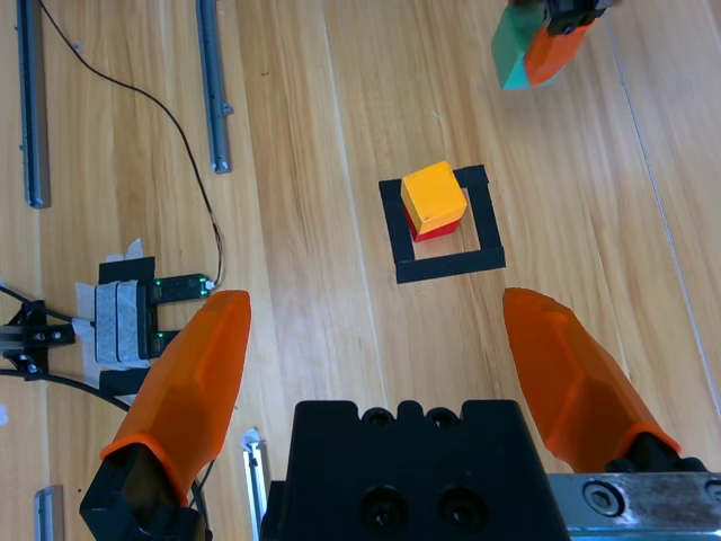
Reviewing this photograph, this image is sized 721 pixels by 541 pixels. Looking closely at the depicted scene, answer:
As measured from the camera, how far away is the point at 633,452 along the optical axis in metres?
0.088

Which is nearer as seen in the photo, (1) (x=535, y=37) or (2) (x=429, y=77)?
(1) (x=535, y=37)

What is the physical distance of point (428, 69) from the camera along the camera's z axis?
17.57 inches

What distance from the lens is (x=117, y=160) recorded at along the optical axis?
44.6 cm

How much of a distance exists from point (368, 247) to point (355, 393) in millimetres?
136

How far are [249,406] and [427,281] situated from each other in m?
0.200

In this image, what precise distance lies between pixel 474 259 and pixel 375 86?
202 mm

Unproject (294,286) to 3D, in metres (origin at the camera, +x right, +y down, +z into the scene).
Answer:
(-0.062, 0.007, 0.417)

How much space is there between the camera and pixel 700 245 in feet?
1.327

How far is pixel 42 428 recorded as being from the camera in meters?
0.407

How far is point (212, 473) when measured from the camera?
0.394 m

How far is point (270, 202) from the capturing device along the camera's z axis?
0.432 meters

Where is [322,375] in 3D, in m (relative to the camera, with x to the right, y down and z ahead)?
(-0.034, 0.087, 0.403)

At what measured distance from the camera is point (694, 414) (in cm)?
38.1

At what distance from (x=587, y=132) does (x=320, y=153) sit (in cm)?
26.2

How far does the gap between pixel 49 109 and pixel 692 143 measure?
0.650 m

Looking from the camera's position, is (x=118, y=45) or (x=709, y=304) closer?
(x=709, y=304)

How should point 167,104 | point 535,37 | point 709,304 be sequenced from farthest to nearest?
point 167,104, point 709,304, point 535,37

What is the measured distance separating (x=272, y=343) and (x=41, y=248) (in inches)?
10.01

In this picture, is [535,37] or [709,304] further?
[709,304]

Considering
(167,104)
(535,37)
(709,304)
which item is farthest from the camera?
(167,104)

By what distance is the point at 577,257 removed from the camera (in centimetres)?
40.9

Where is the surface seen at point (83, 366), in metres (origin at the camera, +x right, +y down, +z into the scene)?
(-0.262, 0.082, 0.414)
